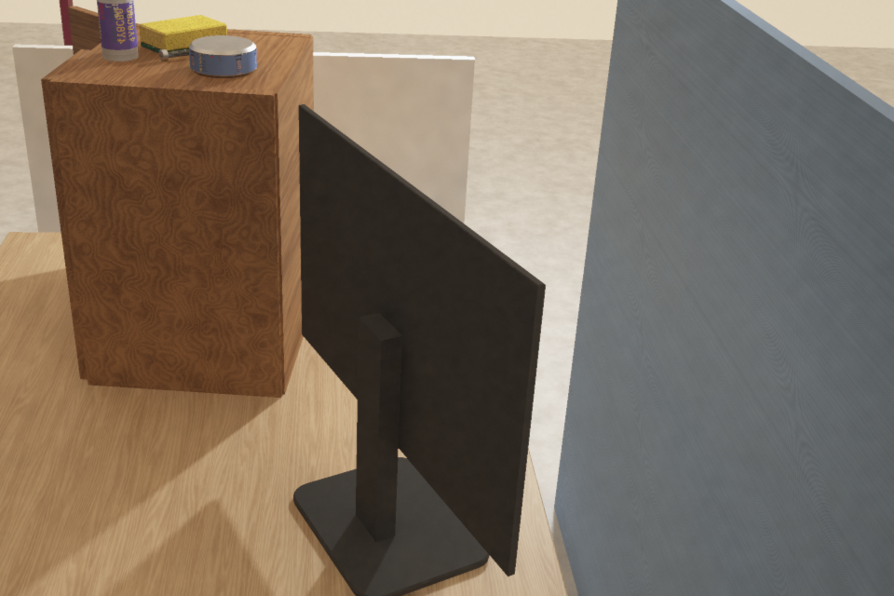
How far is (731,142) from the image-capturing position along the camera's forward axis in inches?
51.40

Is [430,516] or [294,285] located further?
[294,285]

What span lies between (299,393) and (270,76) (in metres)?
0.446

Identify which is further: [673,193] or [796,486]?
[673,193]

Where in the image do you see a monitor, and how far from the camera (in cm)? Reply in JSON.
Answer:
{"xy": [413, 372], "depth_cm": 110.6}

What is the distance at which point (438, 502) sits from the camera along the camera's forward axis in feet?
4.244

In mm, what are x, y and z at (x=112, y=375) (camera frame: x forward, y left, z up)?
(1490, 472, -110)

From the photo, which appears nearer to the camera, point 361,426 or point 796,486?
point 796,486

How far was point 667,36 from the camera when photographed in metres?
1.561

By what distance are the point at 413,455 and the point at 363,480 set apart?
10.2cm

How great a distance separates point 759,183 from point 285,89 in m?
0.596

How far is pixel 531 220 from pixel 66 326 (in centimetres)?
233.4

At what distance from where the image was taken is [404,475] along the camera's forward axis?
4.387 feet

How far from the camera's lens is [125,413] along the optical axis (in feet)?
4.735

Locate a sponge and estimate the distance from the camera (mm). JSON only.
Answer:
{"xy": [179, 33], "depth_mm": 1416}

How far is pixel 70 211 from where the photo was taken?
4.507 feet

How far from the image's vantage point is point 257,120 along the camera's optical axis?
51.40 inches

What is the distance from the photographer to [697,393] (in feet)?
4.683

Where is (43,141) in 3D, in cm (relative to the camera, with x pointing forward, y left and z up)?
(206.8, 78.9, 30.7)
